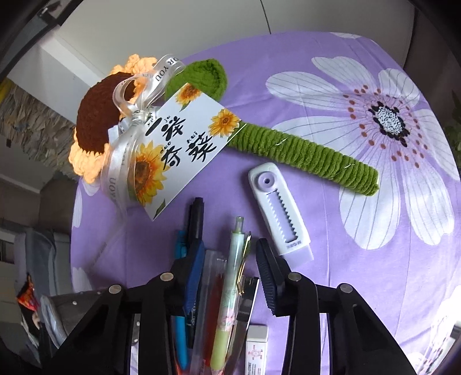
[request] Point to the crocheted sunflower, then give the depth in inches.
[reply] 98,127, 6.4in
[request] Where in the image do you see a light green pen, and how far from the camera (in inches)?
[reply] 230,283, 4.3in
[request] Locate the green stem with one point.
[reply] 302,153
